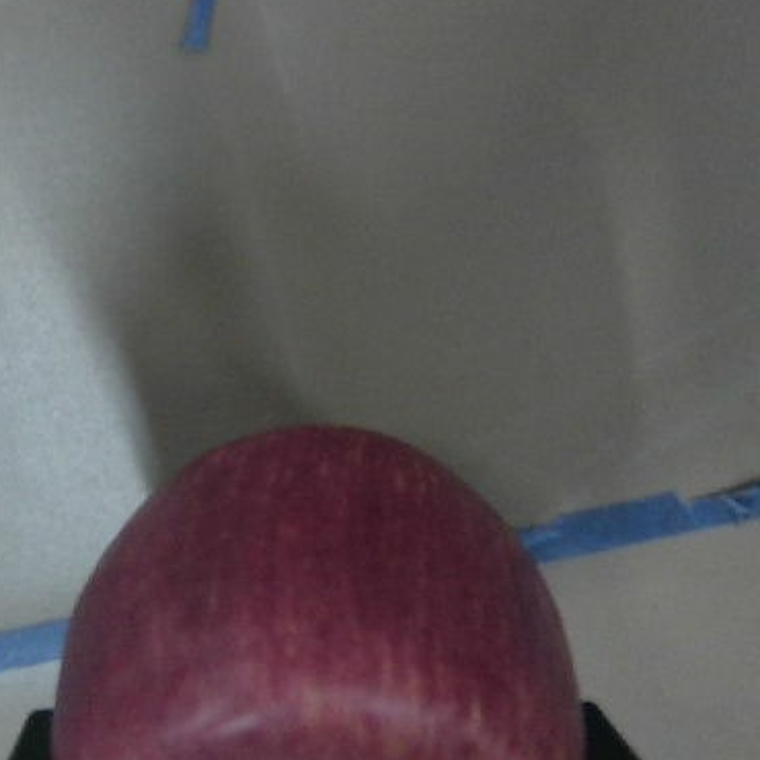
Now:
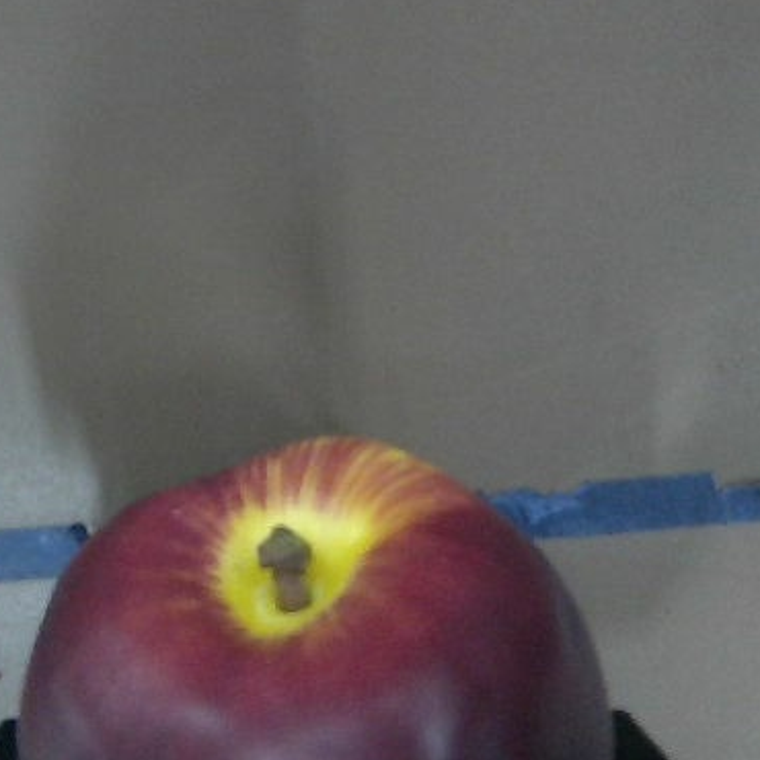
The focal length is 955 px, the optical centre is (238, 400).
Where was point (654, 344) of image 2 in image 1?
[602, 393]
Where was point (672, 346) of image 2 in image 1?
[619, 393]
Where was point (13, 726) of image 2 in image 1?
on the gripper
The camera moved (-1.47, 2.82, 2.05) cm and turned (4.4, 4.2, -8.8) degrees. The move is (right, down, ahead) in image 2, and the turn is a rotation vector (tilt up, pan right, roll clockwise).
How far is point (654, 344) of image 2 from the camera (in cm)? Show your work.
Same point in image 1: (602, 393)
Lens distortion: small
Without the rotation = (602, 393) rotated by (-4.4, -4.2, 8.8) degrees = (517, 515)
Shift in y = 515 - 344 = 171 px
Pixels from centre = 515 - 400 = 115 px
Depth = (focal length * move down - pixels from centre * move ahead) / shift = (955 * 2.82 - 115 * 2.05) / 171 = (2693.1 - 235.75) / 171 = 2457.35 / 171 = 14.4 cm
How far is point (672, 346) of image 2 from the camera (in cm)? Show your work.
Same point in image 1: (619, 393)
Lens distortion: small
Without the rotation = (619, 393) rotated by (-4.4, -4.2, 8.8) degrees = (533, 517)
Shift in y = 517 - 346 = 171 px
Pixels from centre = 517 - 400 = 117 px
Depth = (focal length * move down - pixels from centre * move ahead) / shift = (955 * 2.82 - 117 * 2.05) / 171 = (2693.1 - 239.85) / 171 = 2453.25 / 171 = 14.3 cm
